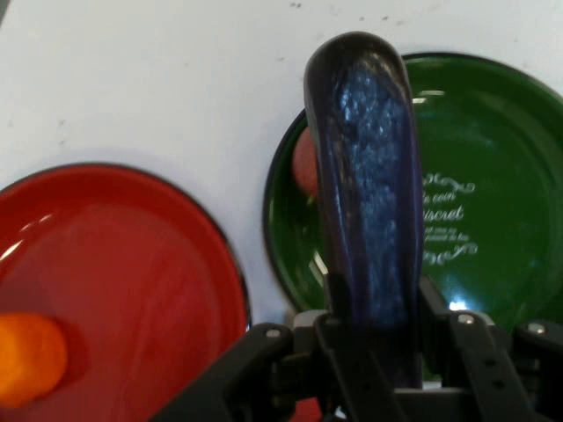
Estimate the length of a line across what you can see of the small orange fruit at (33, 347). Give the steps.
Physical span ≈ 5.8 cm
Endpoints: (33, 314), (33, 399)
Span in pixels = 399 - 314 = 85 px
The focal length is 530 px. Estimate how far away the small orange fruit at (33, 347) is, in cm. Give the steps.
Depth = focal length × physical span / span in pixels = 530 × 5.8 / 85 = 36.2 cm
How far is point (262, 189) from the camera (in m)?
0.400
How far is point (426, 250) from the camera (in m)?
0.369
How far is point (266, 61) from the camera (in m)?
0.425
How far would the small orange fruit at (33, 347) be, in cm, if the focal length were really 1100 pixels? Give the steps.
Depth = focal length × physical span / span in pixels = 1100 × 5.8 / 85 = 75.1 cm
